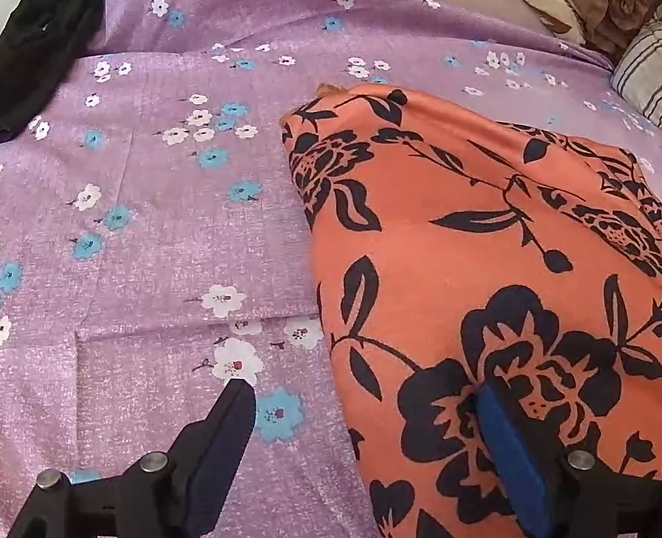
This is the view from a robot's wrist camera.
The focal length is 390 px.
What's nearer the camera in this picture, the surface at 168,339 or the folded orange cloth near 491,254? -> folded orange cloth near 491,254
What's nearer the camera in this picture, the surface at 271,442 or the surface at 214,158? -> surface at 271,442
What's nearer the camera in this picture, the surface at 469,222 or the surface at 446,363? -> surface at 446,363
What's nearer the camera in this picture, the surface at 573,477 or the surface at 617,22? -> surface at 573,477
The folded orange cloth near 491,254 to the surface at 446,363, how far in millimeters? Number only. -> 44
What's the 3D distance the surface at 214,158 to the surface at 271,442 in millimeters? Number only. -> 205
